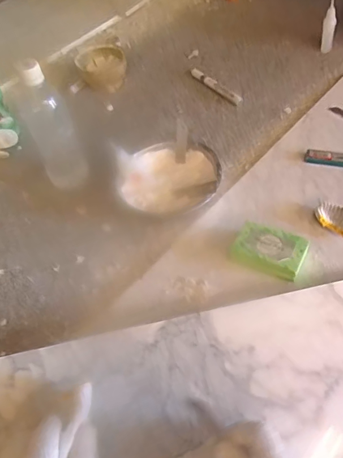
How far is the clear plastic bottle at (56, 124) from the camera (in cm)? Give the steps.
Endpoints: (22, 60), (78, 187)
Real size ≈ 21.0 cm
Apparent size = √((78 − 22)² + (187 − 60)²) = 139 px
Focal length ≈ 430 px
Depth = focal length × real size / apparent size = 430 × 21.0 / 139 = 65.0 cm
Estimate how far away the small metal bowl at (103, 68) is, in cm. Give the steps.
Endpoints: (74, 63), (126, 63)
Real size ≈ 10.3 cm
Apparent size = 126 − 74 = 52 px
Depth = focal length × real size / apparent size = 430 × 10.3 / 52 = 85.2 cm
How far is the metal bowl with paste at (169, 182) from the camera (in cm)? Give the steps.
Endpoints: (116, 178), (221, 178)
Real size ≈ 16.4 cm
Apparent size = 221 − 116 = 105 px
Depth = focal length × real size / apparent size = 430 × 16.4 / 105 = 67.2 cm
